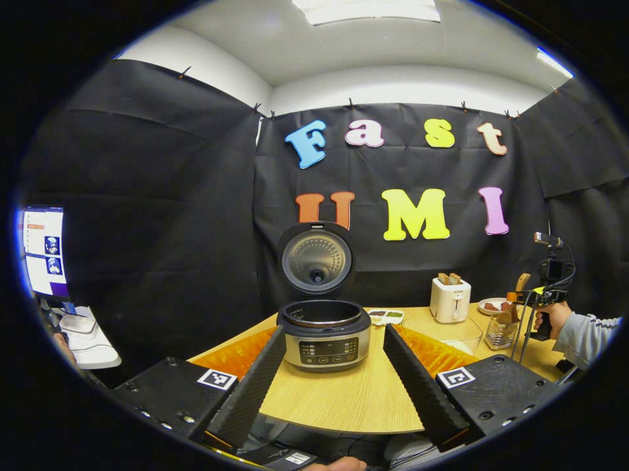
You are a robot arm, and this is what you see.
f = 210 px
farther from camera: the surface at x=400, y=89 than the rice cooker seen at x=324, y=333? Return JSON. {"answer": true}
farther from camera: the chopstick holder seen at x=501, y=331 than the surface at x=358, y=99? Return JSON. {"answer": false}
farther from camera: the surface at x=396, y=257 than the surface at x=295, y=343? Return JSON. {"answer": true}
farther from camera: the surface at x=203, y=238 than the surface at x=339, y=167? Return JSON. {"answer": false}
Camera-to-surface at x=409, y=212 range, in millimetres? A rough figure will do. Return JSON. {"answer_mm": 970}
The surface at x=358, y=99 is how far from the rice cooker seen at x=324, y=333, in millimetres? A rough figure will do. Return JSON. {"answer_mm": 1501}
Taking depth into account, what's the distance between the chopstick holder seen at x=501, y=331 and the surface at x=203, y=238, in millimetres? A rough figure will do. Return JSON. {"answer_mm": 1170}
